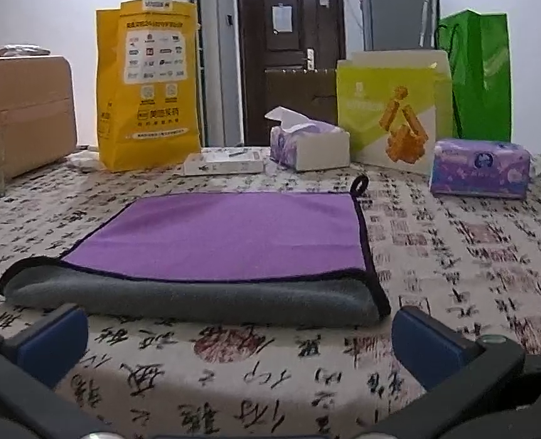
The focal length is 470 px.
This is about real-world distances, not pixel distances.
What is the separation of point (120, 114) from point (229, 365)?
62.1 centimetres

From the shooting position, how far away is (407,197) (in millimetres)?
593

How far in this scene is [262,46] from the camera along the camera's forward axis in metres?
4.921

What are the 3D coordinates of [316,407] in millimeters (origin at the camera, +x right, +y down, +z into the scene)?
(24, 98, 230)

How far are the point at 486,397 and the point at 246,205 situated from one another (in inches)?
19.63

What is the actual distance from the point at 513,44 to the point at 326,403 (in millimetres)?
1683

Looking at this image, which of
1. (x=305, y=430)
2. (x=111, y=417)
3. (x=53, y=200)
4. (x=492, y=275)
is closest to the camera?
(x=305, y=430)

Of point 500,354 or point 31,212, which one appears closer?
point 500,354

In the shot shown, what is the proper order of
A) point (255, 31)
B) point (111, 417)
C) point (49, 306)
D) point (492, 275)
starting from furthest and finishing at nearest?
1. point (255, 31)
2. point (492, 275)
3. point (49, 306)
4. point (111, 417)

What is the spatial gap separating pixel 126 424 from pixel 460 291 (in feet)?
0.843

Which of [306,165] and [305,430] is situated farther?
[306,165]

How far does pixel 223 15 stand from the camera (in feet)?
14.906

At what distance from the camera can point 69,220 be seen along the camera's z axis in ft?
1.780

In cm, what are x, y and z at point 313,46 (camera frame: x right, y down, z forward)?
(48.4, -188.6, 483.9)

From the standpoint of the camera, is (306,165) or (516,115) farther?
(516,115)

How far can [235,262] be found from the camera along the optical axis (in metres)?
0.400

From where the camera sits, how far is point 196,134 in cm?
86.4

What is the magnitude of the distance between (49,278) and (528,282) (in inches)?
15.17

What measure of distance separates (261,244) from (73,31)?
3.200 m

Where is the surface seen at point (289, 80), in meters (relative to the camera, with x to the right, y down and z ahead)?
(0.064, -0.457, 1.494)

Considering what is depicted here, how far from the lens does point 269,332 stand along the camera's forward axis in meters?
0.300

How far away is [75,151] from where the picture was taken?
99.0 cm

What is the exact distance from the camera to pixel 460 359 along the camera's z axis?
0.304 feet
